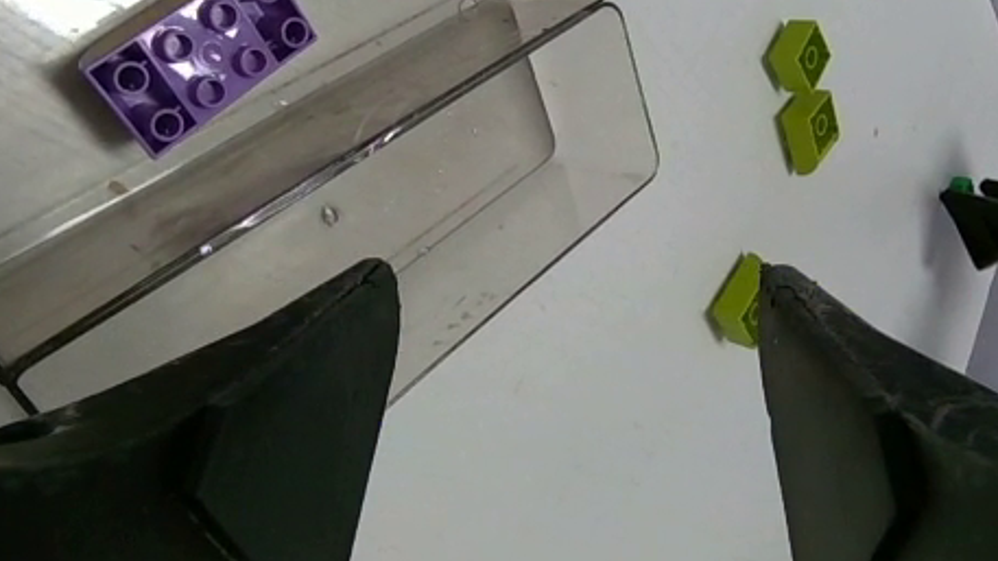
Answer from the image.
Query: Approaching the green brick at (809,123) to sweep it apart from the purple brick at (193,57): come at it from the left or right, in camera terms?
A) left B) right
Result: A) left
Query: From the camera's view, the green brick at (809,123) is on which side of the purple brick at (193,57): right or left?
A) left B) right
Result: B) right
Query: If an ultrasonic sensor beside the lens pinged both, which echo would return first: the purple brick at (193,57) or the green brick at (809,123)?
A) the purple brick B) the green brick
Result: A) the purple brick
